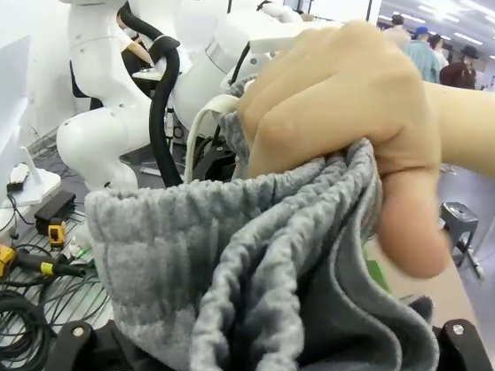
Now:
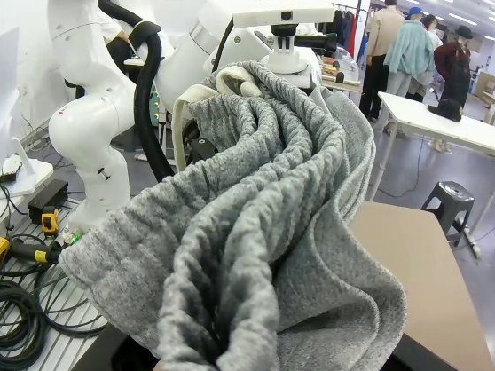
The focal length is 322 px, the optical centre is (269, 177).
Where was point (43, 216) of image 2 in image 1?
[50, 227]
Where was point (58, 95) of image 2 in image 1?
[65, 105]
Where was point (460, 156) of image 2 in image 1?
[465, 176]
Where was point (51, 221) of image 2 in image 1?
[57, 233]
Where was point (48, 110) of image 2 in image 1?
[54, 119]
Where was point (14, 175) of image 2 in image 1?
[21, 184]
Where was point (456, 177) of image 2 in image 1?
[460, 197]
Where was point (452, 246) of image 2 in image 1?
[457, 266]
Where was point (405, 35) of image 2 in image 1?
[412, 55]
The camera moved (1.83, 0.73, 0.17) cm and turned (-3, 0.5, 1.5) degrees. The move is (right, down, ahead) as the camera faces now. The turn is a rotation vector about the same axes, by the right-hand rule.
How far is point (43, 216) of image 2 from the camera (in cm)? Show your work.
In image 1: (50, 227)
Lens distortion: too large to triangulate
Estimated depth ≈ 69.3 cm
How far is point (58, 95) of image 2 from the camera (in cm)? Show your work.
In image 1: (65, 105)
Lens distortion: too large to triangulate
Estimated depth ≈ 266.3 cm
